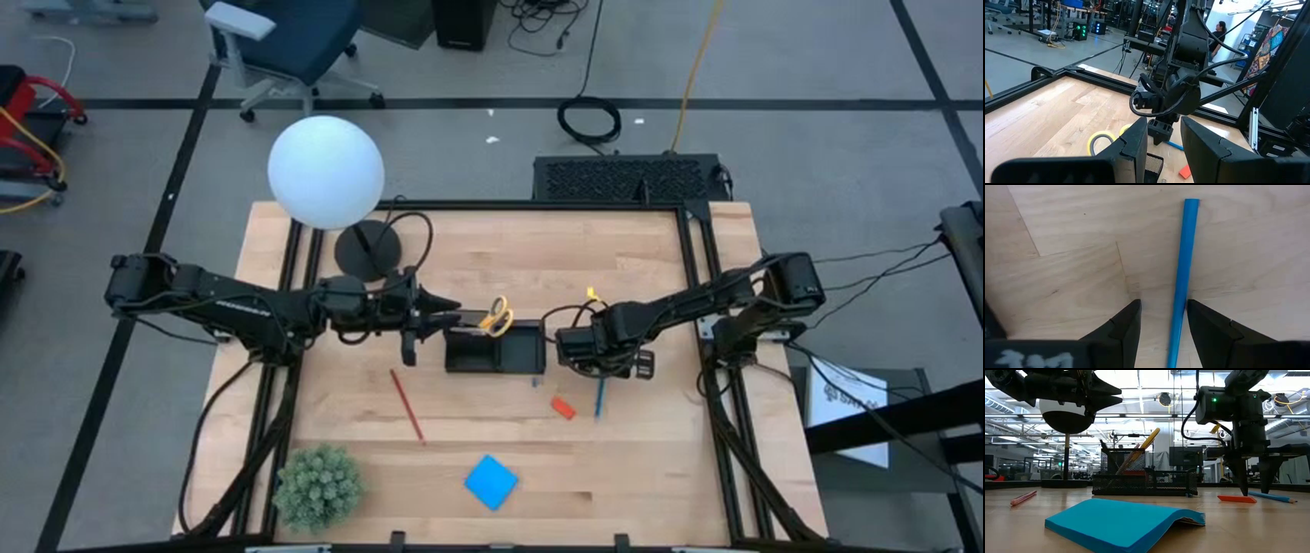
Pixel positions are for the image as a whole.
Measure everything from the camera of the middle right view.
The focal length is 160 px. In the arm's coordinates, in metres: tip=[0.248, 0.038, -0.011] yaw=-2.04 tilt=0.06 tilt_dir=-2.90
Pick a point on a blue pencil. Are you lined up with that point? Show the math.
Blue pencil: pixel (1183, 276)
Spot straight below the gripper: (1164, 305)
Gap right in the image ≈ 0.011 m
Gap up in the image ≈ 0.022 m
Image right, in the arm's axes = (cos(yaw), sin(yaw)) = (cos(-2.04), sin(-2.04)) = (-0.452, -0.892)
Image up, in the arm's axes = (-sin(yaw), cos(yaw)) = (0.892, -0.452)
Move = gap right · image right + gap up · image up = 0.011 · (-0.452, -0.892) + 0.022 · (0.892, -0.452) = (0.015, -0.020) m
Goal = tip + move = (0.248, 0.038) + (0.015, -0.020) = (0.263, 0.018) m
Length of the move = √(0.015² + (-0.020)²) = 0.025 m
Lined up (within 0.02 m)? 0.025 ≥ 0.02, so no
